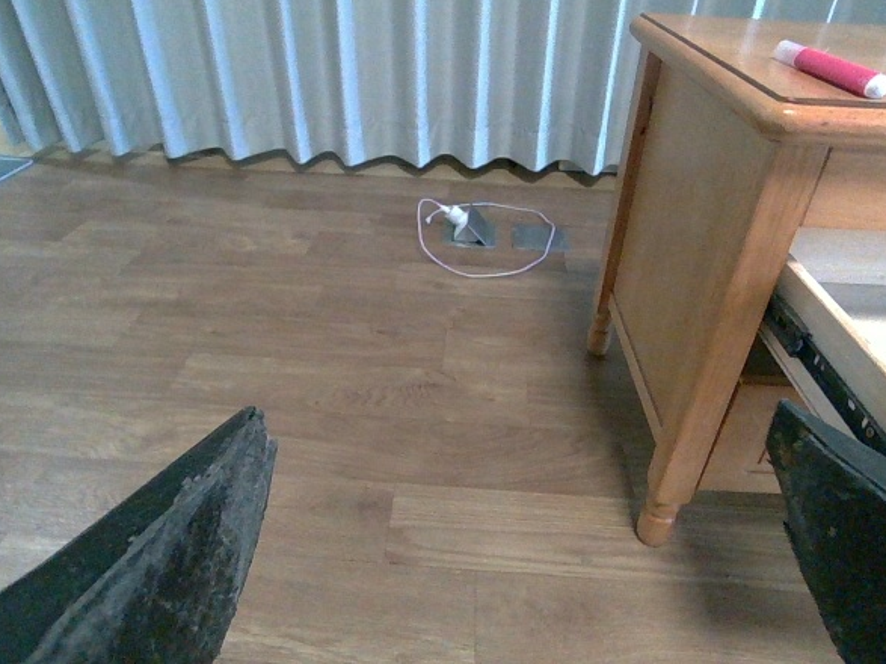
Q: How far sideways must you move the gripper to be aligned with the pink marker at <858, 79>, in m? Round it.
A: Should be 0.26 m right.
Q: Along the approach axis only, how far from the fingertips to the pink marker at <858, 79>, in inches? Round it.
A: About 14 in along the axis.
